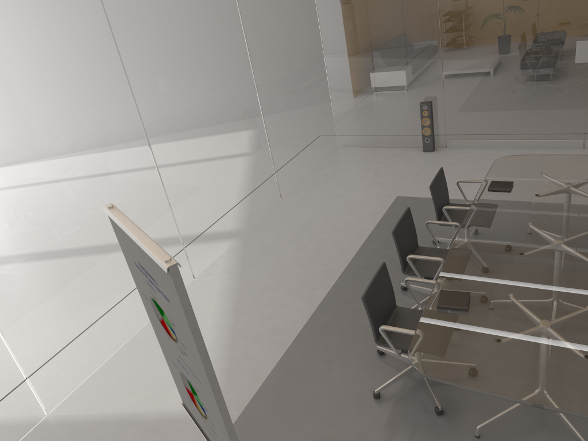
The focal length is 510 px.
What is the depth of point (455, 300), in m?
3.144
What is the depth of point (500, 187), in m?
4.344
